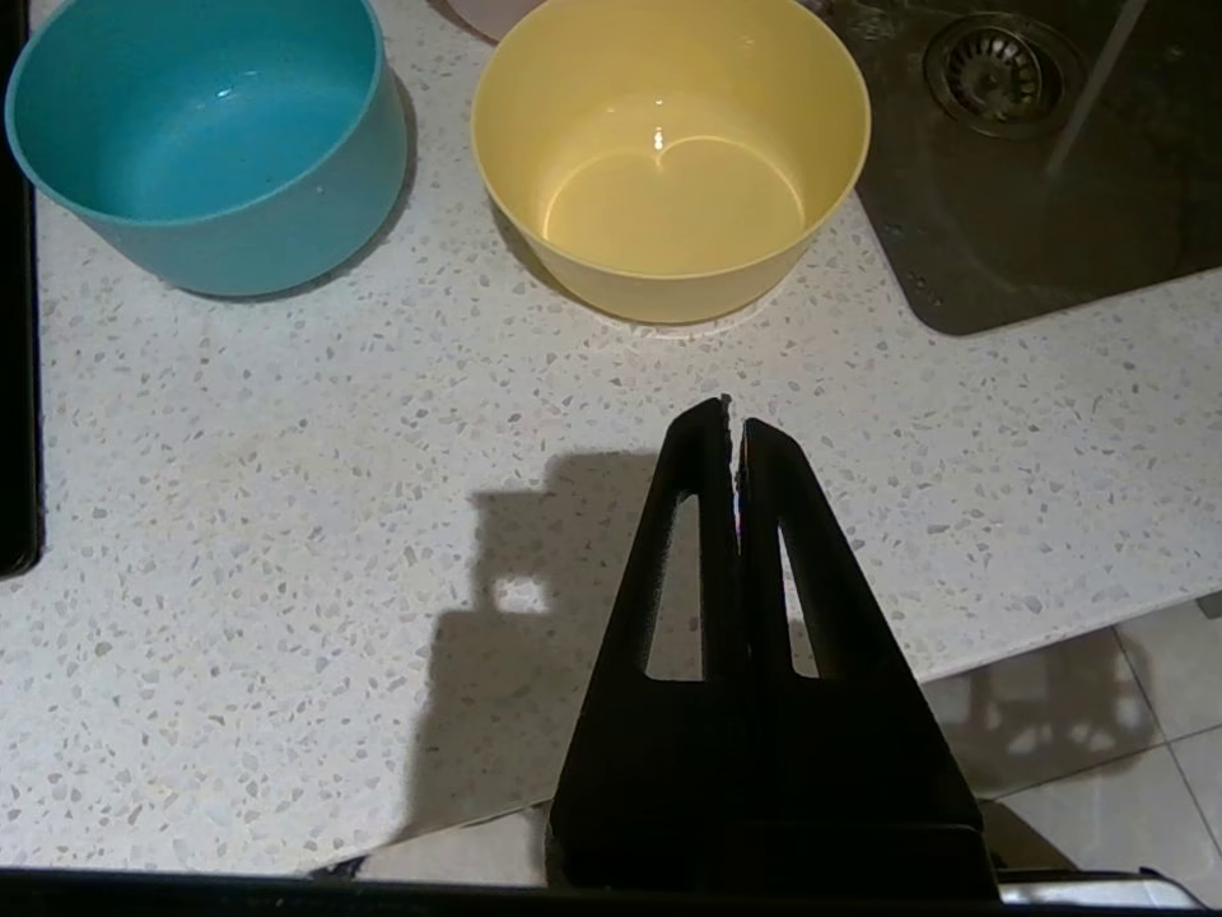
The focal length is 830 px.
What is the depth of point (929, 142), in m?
0.312
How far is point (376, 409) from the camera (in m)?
0.283
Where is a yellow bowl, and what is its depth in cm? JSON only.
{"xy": [674, 110], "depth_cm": 31.1}
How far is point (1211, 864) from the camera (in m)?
0.883
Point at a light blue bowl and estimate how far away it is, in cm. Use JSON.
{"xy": [204, 112], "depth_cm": 31.2}
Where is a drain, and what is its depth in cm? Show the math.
Pixel: (1002, 61)
Endpoints: (933, 40), (1069, 108)
Apparent size = sqrt((1069 - 933)^2 + (108 - 40)^2) = 152 px
True size ≈ 5.9 cm
Distance from the camera = focal length * true size / apparent size = 830 * 5.9 / 152 = 32.2 cm
